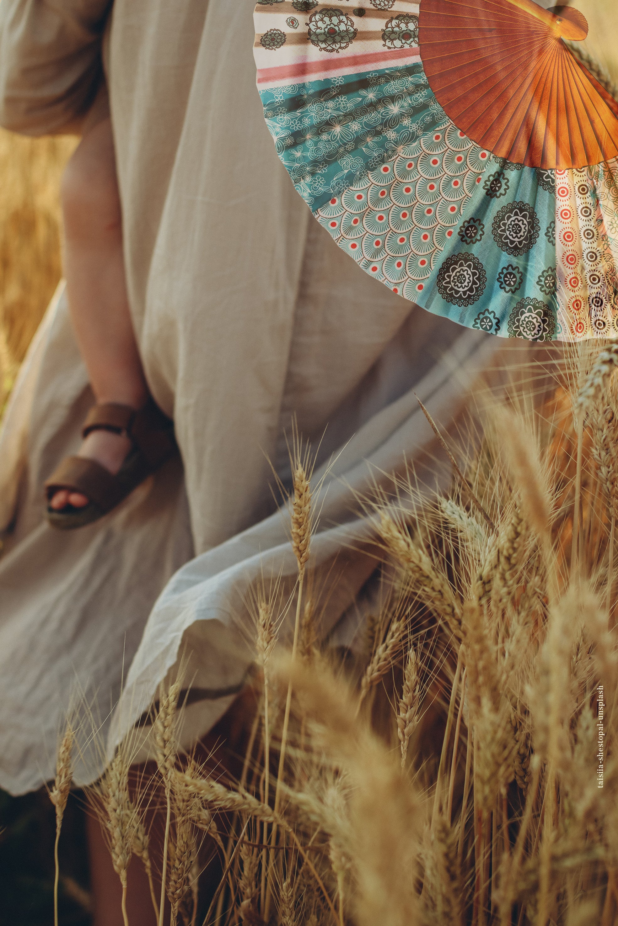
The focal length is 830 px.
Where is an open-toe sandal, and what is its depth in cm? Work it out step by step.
Position in the image: (96, 475)
Edge pixels: (51, 524), (161, 411)
Apparent size = √((161 − 51)² + (524 − 411)²) = 158 px
Real size ≈ 13.0 cm
Depth = focal length × real size / apparent size = 830 × 13.0 / 158 = 68.3 cm
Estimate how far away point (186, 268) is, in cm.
58.1
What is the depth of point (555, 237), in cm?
45.6
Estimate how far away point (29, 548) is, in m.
0.694
